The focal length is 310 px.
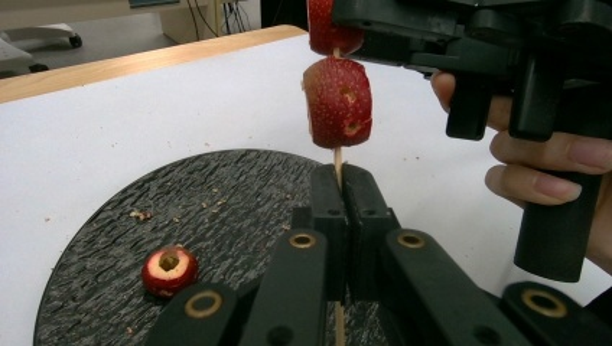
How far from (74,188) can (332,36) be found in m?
0.24

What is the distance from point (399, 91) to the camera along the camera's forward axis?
1.397 feet

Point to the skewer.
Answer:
[337,157]

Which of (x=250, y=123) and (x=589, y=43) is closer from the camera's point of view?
(x=589, y=43)

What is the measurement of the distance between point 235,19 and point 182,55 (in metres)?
1.64

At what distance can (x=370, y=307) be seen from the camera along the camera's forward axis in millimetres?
184

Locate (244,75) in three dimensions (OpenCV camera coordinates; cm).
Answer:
(-7.8, -12.5, 40.4)

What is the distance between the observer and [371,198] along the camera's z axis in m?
0.08

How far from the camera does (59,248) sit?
0.20 meters

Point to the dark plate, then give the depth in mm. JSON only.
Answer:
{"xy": [101, 216], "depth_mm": 198}

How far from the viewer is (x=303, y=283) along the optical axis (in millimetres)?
58

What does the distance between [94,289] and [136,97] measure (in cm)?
23.1

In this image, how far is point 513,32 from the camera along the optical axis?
0.09 meters

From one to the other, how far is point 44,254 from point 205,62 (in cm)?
29.7

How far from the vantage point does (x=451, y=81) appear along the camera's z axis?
142 millimetres

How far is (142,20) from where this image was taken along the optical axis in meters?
1.95

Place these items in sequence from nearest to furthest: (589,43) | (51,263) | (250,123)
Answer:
1. (589,43)
2. (51,263)
3. (250,123)

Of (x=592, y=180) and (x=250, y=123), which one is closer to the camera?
(x=592, y=180)

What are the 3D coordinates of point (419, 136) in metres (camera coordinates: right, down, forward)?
(0.129, -0.041, 0.351)
